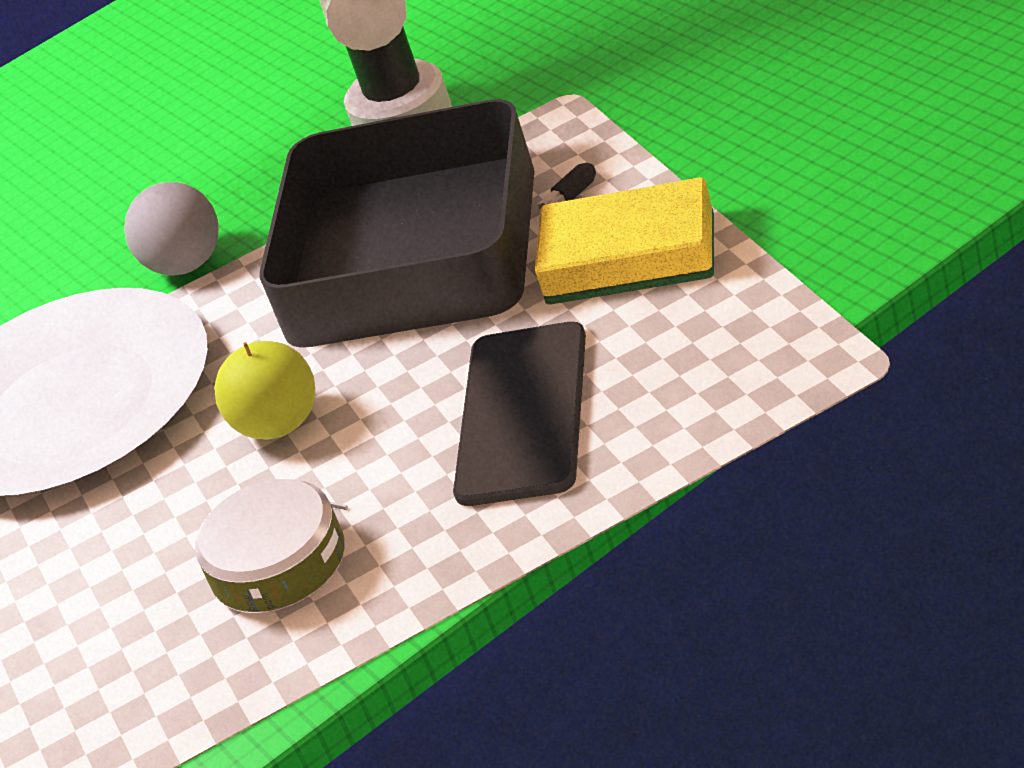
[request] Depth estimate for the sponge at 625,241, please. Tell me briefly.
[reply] The camera is separated from the sponge at 625,241 by 1.43 metres.
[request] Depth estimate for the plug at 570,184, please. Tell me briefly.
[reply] The camera is separated from the plug at 570,184 by 1.53 metres.
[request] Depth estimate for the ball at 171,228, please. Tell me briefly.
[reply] The camera is separated from the ball at 171,228 by 1.55 metres.
